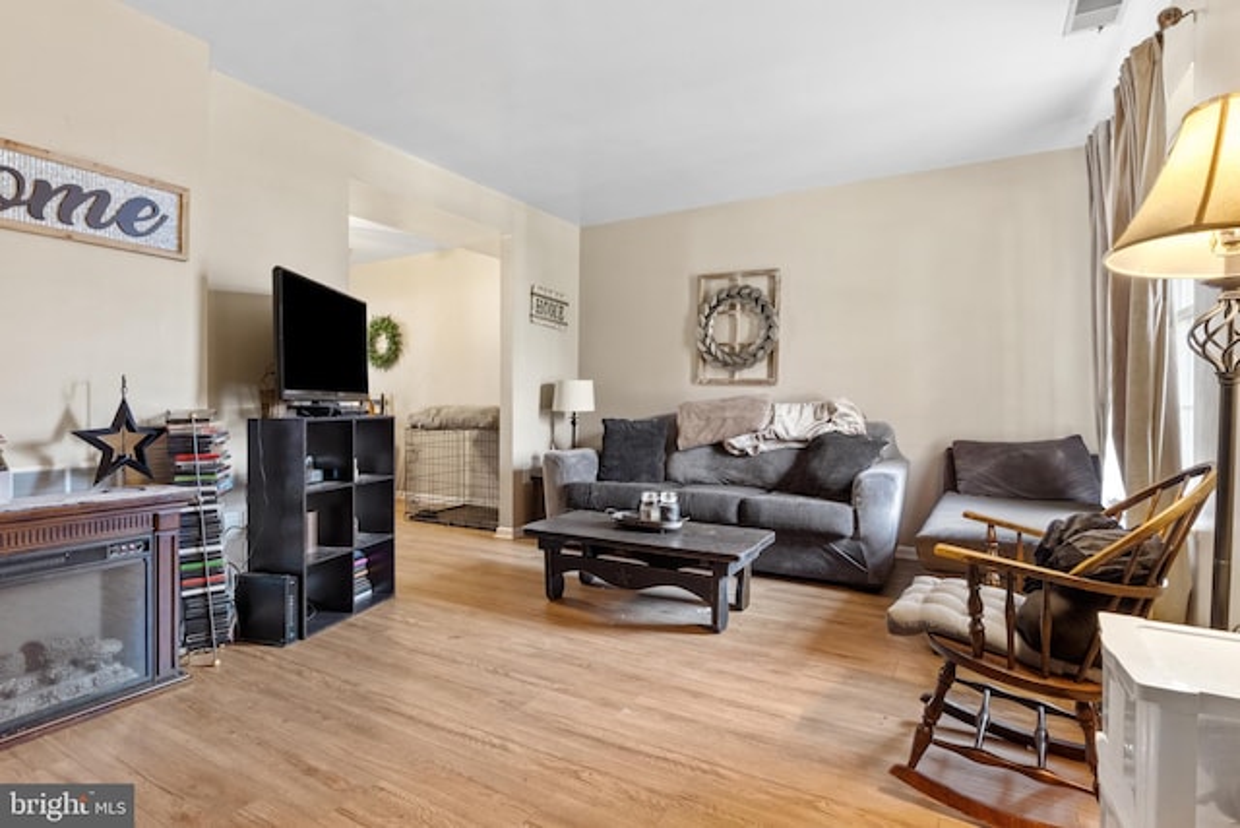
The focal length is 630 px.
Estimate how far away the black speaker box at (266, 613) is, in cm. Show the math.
Edges: (267, 573), (267, 645)
True size ≈ 30.6 cm
Size in pixels = 645 - 573 = 72 px
Distance = focal length * true size / size in pixels = 630 * 30.6 / 72 = 267.8 cm
